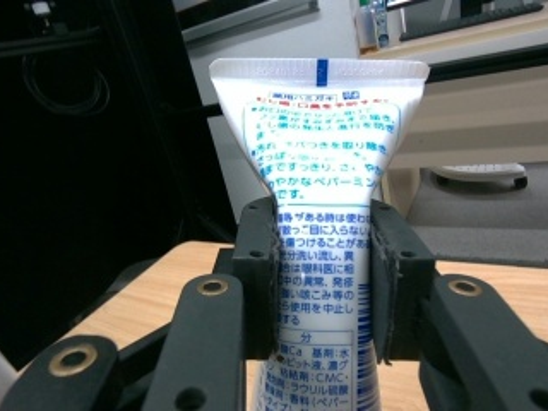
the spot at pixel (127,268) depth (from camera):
141 centimetres
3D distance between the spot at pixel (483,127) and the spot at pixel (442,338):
127 centimetres
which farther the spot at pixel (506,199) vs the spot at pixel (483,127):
The spot at pixel (506,199)
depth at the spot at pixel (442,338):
6 centimetres
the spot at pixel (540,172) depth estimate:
161 centimetres
